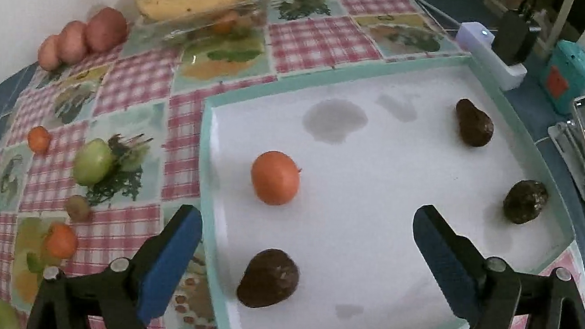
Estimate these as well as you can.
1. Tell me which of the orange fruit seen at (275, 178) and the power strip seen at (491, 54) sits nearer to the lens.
the orange fruit
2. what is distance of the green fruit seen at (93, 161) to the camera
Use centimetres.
around 20.3 centimetres
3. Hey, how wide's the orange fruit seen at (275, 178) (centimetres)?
around 3.5 centimetres
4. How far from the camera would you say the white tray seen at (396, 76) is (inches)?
around 10.6 inches
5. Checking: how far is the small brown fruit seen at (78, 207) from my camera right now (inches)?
around 7.2 inches
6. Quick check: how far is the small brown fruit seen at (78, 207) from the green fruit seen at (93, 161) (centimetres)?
around 4.8 centimetres
